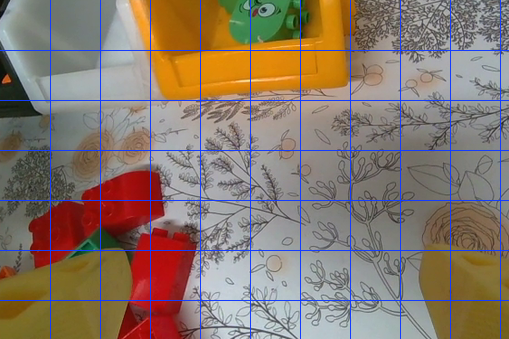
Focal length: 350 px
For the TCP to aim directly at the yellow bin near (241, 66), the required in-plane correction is 17 millimetres to the left and 18 millimetres up.
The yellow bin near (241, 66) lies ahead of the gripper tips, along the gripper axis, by 131 millimetres.
